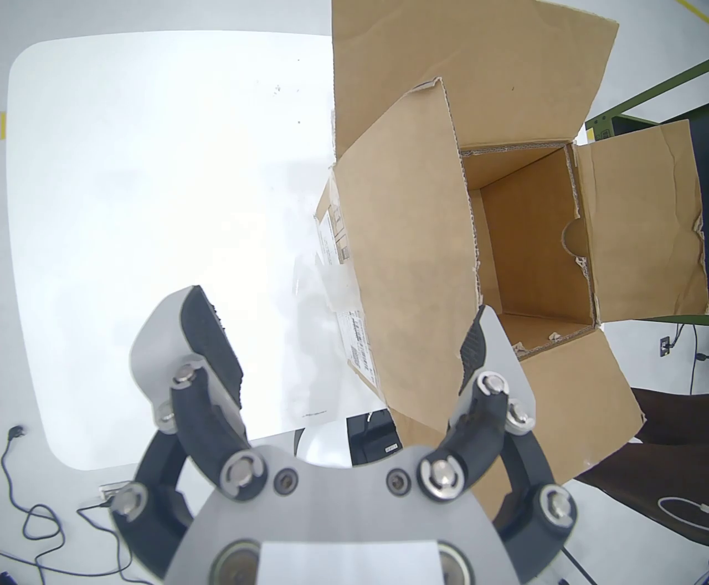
Tell me which of pixel <610, 150> and pixel <197, 73> is more distant from the lens.
Answer:
Pixel <197, 73> lies farther out.
Which is the closer of the two, pixel <347, 163> or pixel <497, 180>?
Answer:
Pixel <347, 163> is in front.
Which one is farther, camera-wise: pixel <377, 447> or pixel <102, 389>?
Answer:
It would be pixel <377, 447>.
How much distance separates the camera from pixel <322, 348>?
Answer:
Roughly 40.5 centimeters from the viewpoint.
Pixel <377, 447> to pixel <322, 348>, how far?
Answer:
I'd say 56.5 centimeters.
Now find how far pixel <197, 73> is from pixel <610, 150>.
Answer:
That's roughly 54.2 centimeters.
how far is pixel <347, 163> from pixel <497, 180> in real life
Answer:
roughly 32.8 centimeters
